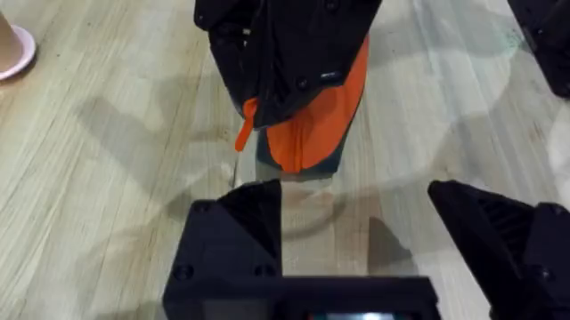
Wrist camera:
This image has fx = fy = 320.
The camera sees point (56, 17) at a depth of 36.1 centimeters.
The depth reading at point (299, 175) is 30.1 centimeters.
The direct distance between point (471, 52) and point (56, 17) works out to 50.2 centimeters.
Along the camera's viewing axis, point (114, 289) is 23.9 centimeters out.
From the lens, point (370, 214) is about 29.3 centimeters away.
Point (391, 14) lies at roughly 44.0 centimeters from the camera.
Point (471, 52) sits 42.2 centimeters from the camera.
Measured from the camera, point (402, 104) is 36.3 centimeters away.
